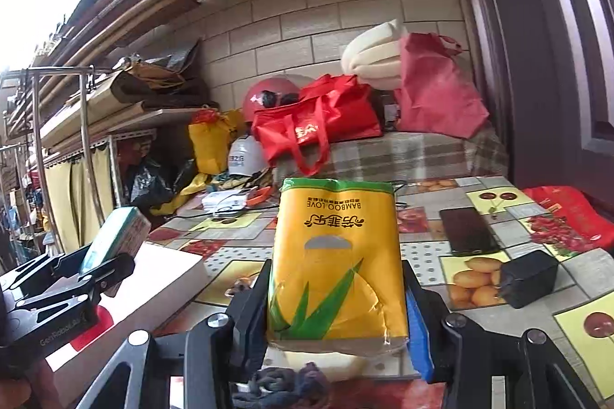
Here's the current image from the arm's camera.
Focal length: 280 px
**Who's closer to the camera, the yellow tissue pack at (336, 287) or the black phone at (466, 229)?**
Between the yellow tissue pack at (336, 287) and the black phone at (466, 229), the one closer to the camera is the yellow tissue pack.

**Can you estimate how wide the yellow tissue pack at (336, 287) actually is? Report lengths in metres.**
The real width of the yellow tissue pack at (336, 287) is roughly 0.047 m.

